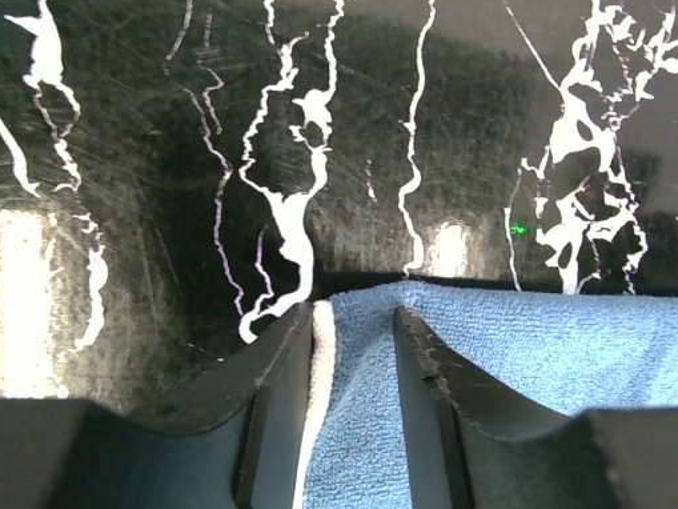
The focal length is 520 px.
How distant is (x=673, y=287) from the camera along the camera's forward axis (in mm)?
200

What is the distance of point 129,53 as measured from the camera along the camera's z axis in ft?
0.412

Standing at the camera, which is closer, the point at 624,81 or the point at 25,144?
the point at 25,144

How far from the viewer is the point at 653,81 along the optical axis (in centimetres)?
17.6

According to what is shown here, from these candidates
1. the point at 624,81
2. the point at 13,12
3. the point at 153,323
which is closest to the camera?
the point at 13,12

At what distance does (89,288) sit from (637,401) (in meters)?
0.193

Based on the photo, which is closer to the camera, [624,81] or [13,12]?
[13,12]

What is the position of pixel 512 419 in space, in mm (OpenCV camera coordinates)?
(24, 23, 72)

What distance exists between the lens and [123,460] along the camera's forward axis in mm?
38

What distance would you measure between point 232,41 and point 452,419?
0.106 meters

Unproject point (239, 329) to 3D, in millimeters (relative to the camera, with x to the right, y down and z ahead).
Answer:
(-28, 21, 148)

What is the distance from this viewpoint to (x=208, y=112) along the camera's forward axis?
134mm

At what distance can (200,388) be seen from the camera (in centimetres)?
8.6

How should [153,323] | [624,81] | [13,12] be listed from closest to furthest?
1. [13,12]
2. [153,323]
3. [624,81]

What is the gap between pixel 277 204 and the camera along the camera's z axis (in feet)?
0.473

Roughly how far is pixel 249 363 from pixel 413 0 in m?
0.109

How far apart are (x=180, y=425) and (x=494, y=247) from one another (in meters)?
0.145

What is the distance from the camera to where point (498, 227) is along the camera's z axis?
0.168 m

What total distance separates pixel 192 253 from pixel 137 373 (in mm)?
36

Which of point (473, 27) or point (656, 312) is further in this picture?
point (656, 312)

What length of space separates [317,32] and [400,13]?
0.081 feet

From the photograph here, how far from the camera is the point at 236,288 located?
0.145 m

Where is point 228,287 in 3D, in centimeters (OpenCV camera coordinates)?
(-3.0, 0.9, 14.5)
